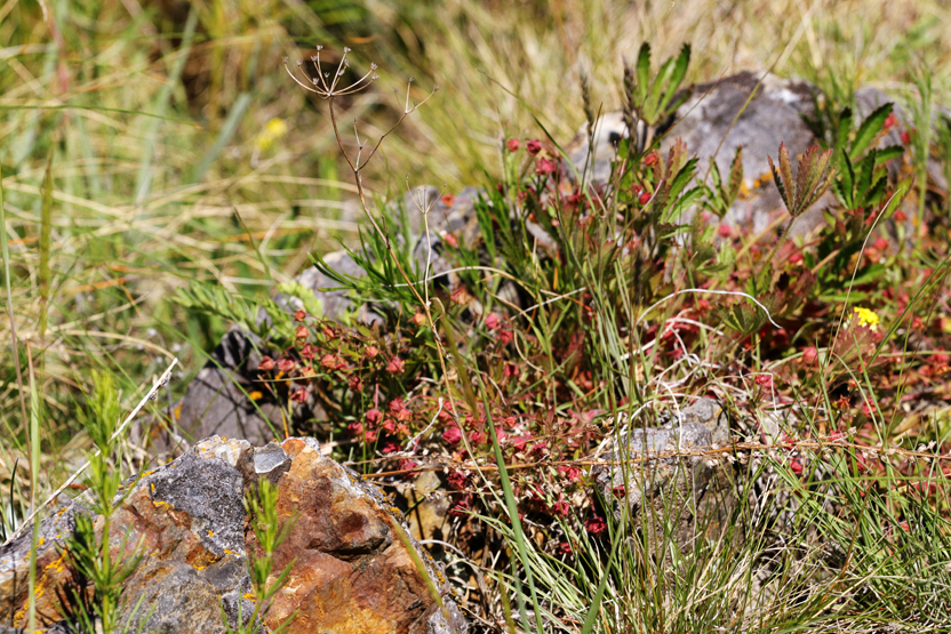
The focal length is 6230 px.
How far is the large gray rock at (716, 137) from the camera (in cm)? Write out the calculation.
Edge pixels: (569, 161), (904, 111)
Real size ~ 18.1 cm
Size in the image = sqrt((904 - 569)**2 + (161 - 111)**2) = 339 px
Distance from the camera = focal length * real size / size in the image = 6230 * 18.1 / 339 = 332.6 cm
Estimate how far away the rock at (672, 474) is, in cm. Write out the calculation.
Edge pixels: (686, 405), (686, 550)
Real size ~ 7.3 cm
Size in the image = 550 - 405 = 145 px
Distance from the camera = focal length * real size / size in the image = 6230 * 7.3 / 145 = 313.6 cm
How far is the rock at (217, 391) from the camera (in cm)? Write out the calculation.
Edge pixels: (158, 433), (282, 433)
Real size ~ 6.5 cm
Size in the image = 282 - 158 = 124 px
Distance from the camera = focal length * real size / size in the image = 6230 * 6.5 / 124 = 326.6 cm
